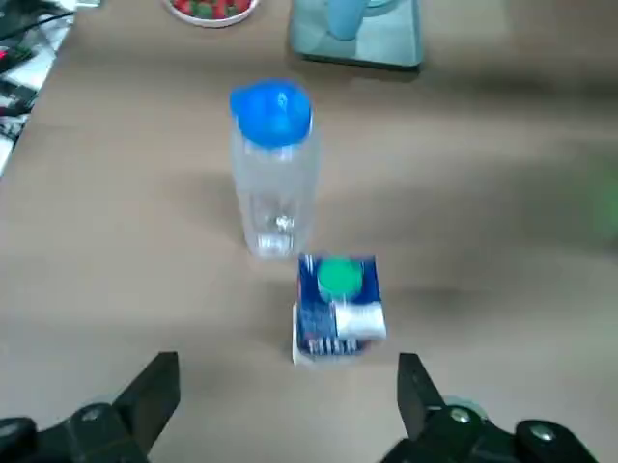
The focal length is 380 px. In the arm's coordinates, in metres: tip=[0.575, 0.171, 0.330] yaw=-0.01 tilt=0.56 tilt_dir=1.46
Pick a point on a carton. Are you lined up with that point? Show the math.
Carton: at (338, 304)
Where the gripper would land: (291, 390)
Gap right in the image: about 0.037 m
Gap up in the image: about 0.058 m
Image right, in the arm's axes = (cos(yaw), sin(yaw)) = (cos(-0.01), sin(-0.01)) = (1.000, -0.010)
Image up, in the arm's axes = (-sin(yaw), cos(yaw)) = (0.010, 1.000)
Move = gap right * image right + gap up * image up = 0.037 * (1.000, -0.010) + 0.058 * (0.010, 1.000) = (0.038, 0.058) m
Target = tip + move = (0.575, 0.171) + (0.038, 0.058) = (0.613, 0.229) m
Length of the move = sqrt(0.038^2 + 0.058^2) = 0.069 m
Lined up (within 0.02 m)? 0.069 >= 0.02, so no
